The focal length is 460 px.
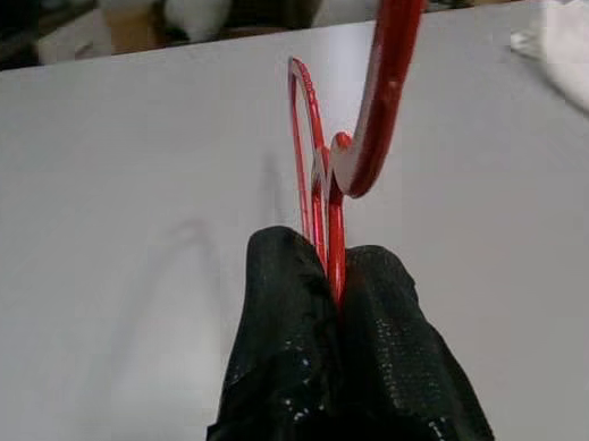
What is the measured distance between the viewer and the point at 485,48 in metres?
0.46

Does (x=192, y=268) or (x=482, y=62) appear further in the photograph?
(x=482, y=62)

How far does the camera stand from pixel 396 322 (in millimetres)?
67

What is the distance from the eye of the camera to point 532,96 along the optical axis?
0.35 m

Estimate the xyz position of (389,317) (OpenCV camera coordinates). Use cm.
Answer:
(1.4, 1.4, 6.7)

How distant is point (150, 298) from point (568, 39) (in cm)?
40.8

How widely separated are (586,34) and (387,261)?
0.45m

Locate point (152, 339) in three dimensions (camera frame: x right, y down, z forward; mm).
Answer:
(-58, 49, 190)

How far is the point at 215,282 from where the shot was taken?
0.705ft

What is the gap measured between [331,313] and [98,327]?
0.16 meters

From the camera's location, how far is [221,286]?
8.36 inches

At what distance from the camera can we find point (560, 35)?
0.41 meters

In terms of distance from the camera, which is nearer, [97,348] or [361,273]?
[361,273]

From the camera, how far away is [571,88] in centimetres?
34.7

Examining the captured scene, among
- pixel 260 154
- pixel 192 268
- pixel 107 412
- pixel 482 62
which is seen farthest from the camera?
pixel 482 62

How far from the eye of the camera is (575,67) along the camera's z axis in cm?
36.3

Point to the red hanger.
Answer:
(367,125)
